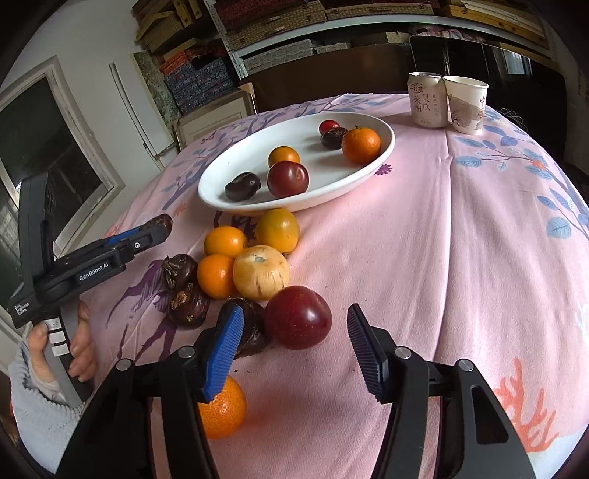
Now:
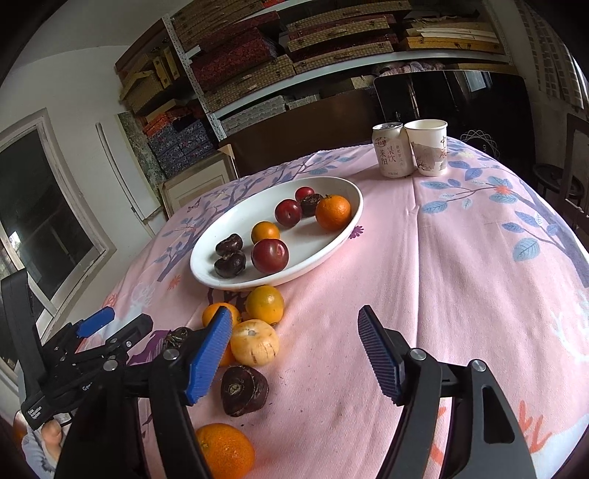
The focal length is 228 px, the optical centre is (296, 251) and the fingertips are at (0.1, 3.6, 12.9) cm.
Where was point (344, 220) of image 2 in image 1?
[372, 153]
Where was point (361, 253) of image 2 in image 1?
[389, 191]
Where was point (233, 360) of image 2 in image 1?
[234, 290]
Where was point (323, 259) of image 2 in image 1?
[346, 189]
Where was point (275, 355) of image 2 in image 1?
[284, 287]
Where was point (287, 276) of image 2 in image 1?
[305, 201]
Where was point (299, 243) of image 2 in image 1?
[321, 172]
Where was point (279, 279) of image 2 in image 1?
[296, 202]
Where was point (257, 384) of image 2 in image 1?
[259, 322]
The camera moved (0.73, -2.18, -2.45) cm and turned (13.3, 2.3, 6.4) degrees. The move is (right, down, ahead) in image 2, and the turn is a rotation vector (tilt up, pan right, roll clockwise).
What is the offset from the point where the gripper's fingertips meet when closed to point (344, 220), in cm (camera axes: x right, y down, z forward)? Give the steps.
In image 1: (372, 153)
Lens distortion: too large to triangulate
Estimated depth ≈ 26.4 cm
Right of the camera = (x − centre x) × depth / focal length = (344 − 296) × 26.4 / 228 = 5.6 cm
Down from the camera = (y − centre y) × depth / focal length = (220 − 251) × 26.4 / 228 = -3.6 cm
Offset = (right, down, depth) − fingertips = (5.6, -3.6, 26.4) − (0.1, 3.6, 12.9) = (5.5, -7.2, 13.5) cm
Between the fingers? no
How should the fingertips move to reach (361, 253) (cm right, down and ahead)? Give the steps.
In image 1: (389, 191)
Lens distortion: too large to triangulate
Estimated depth ≈ 24.3 cm
Right of the camera ≈ 7.2 cm
Down from the camera ≈ 0.3 cm
Offset = (right, down, depth) − fingertips = (7.2, 0.3, 24.3) − (0.1, 3.6, 12.9) = (7.1, -3.3, 11.4) cm
Between the fingers? no
